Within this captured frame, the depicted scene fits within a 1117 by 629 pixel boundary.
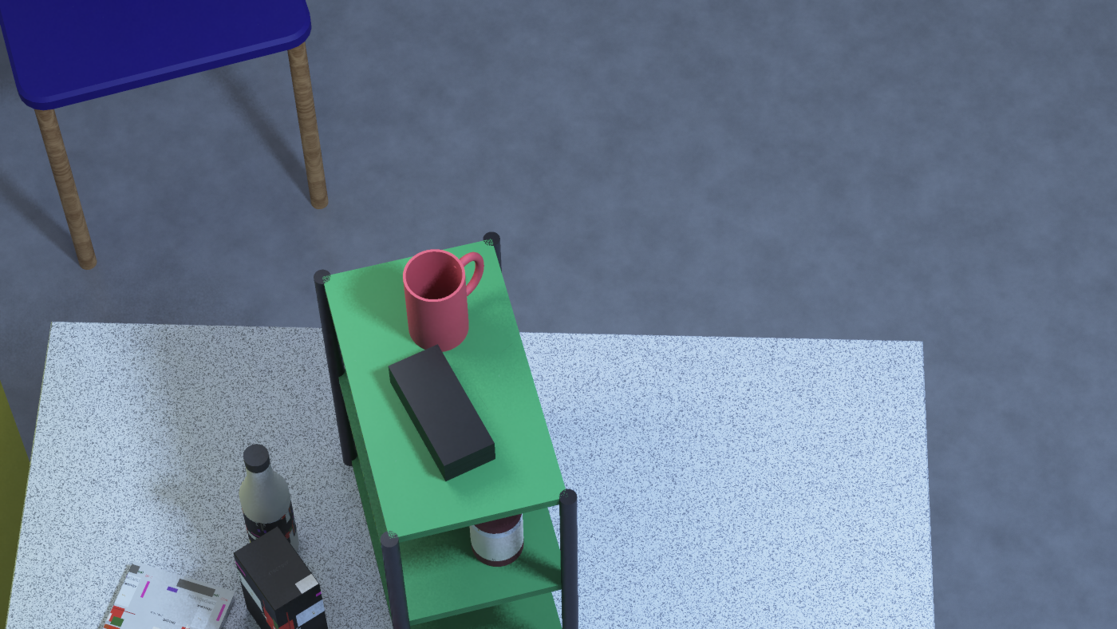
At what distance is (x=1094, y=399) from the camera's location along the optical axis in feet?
14.028

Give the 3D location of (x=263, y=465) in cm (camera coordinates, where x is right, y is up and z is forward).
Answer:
(-34.7, -17.8, 327.8)

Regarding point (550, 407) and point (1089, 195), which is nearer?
point (550, 407)

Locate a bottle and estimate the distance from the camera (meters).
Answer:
[266, 497], 3.328 meters

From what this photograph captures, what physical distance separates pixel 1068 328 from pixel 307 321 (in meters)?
1.188

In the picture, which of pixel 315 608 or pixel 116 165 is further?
pixel 116 165

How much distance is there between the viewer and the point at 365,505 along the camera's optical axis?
348.9cm

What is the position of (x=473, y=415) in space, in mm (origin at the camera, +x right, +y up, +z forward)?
(-92, -110, 3032)

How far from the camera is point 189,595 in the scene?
3.424 m

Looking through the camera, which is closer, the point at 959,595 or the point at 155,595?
the point at 155,595

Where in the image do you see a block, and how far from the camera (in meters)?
(442,413), 3.034 meters

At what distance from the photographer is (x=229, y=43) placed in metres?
4.076

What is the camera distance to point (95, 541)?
3482 millimetres

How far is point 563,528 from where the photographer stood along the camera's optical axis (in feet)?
10.057

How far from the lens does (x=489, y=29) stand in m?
4.660

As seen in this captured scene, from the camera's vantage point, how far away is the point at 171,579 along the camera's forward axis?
3.436 meters

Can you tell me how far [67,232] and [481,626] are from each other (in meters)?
1.362

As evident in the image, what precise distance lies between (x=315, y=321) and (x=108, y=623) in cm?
104.1

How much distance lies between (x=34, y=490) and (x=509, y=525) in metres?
0.720
